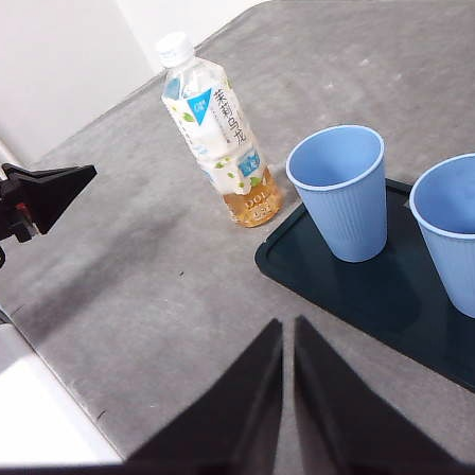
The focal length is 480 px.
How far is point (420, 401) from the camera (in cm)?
33.3
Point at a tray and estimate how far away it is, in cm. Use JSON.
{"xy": [404, 305], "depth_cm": 38.5}
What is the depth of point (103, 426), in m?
0.401
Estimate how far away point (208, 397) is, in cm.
8.4
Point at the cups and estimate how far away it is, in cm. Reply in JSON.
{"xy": [338, 192], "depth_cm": 36.3}
